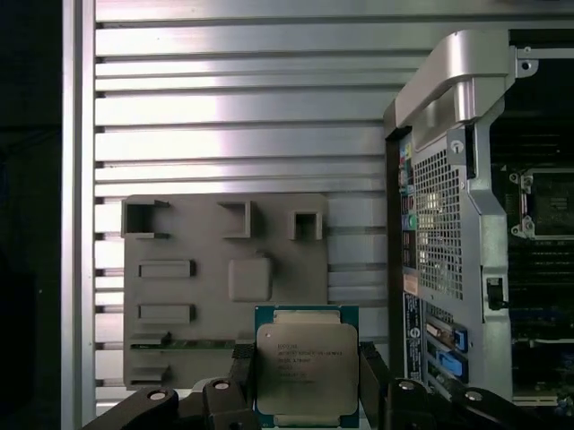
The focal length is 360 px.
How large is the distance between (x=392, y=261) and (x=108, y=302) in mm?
310

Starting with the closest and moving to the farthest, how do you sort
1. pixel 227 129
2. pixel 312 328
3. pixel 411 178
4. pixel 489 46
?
pixel 312 328, pixel 489 46, pixel 411 178, pixel 227 129

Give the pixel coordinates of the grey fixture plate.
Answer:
[223,278]

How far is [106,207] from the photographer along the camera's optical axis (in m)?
0.39

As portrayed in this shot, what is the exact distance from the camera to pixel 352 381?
14.8cm

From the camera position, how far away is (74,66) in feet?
1.30

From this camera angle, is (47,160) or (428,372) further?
(47,160)

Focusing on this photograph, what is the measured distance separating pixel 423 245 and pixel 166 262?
0.25m

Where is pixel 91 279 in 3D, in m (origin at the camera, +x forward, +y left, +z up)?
(0.389, 0.214, -0.066)

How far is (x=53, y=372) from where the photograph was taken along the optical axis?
47.78 inches

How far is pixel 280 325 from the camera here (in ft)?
0.49

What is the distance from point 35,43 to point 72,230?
4.103 feet

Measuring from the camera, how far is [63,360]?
38.4cm

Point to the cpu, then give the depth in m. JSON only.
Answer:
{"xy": [306, 365], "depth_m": 0.149}

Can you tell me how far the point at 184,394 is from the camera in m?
0.37

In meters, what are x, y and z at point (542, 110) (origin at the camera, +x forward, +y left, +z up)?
(0.354, -0.258, 0.109)

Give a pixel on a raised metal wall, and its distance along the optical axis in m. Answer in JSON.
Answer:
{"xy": [444, 224], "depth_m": 0.273}

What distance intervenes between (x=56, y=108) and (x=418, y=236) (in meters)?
1.36

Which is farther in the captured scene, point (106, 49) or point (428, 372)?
point (106, 49)

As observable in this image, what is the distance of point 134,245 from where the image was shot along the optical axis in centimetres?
38.4
